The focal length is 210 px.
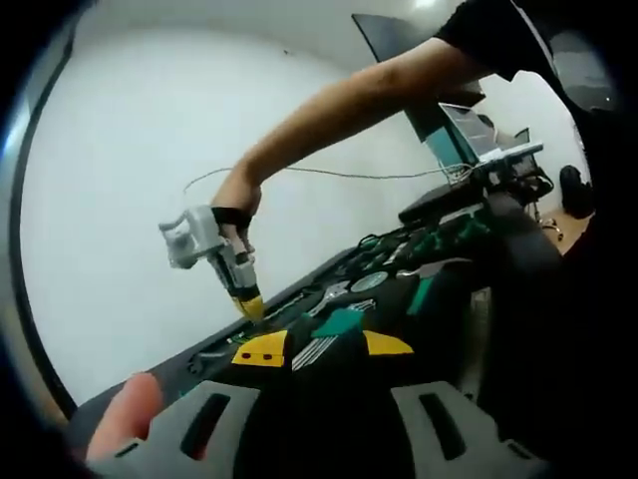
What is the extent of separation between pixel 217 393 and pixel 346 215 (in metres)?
0.98

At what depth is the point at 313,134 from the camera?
256 millimetres

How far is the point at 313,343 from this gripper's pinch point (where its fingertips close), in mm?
73

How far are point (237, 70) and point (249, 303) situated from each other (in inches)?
46.53

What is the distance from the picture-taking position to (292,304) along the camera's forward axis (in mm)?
345

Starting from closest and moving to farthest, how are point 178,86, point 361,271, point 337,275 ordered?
point 361,271
point 337,275
point 178,86

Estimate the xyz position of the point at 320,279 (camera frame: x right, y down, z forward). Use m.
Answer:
(-0.006, 0.086, 0.443)

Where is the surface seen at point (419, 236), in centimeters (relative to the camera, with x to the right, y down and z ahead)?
(19.1, -0.6, 39.3)

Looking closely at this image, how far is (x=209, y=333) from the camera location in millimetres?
473

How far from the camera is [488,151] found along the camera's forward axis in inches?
22.09

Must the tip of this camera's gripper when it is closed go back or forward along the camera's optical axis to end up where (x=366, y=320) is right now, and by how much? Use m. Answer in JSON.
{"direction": "forward", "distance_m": 0.055}

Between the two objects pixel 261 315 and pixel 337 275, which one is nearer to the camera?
pixel 261 315

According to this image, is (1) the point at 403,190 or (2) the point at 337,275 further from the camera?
(1) the point at 403,190

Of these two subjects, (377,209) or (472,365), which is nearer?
(472,365)

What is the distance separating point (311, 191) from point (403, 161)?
1188 mm

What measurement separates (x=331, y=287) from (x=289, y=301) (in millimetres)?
88

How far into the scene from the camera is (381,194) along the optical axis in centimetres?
128.2

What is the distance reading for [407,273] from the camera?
0.788 feet

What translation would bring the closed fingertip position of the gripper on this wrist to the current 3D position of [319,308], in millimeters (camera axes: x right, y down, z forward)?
(-3, 40, 141)

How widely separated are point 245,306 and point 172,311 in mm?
329

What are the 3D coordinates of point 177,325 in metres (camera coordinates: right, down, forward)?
(-0.376, 0.224, 0.419)

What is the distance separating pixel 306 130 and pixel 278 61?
1387 mm

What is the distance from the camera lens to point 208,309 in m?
0.49

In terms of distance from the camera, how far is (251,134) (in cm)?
75.8

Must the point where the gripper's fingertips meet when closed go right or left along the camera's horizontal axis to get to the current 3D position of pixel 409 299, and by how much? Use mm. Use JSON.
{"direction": "right", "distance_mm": 81}

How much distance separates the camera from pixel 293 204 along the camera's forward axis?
811 mm

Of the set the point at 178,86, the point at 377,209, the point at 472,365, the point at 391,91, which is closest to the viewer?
the point at 472,365
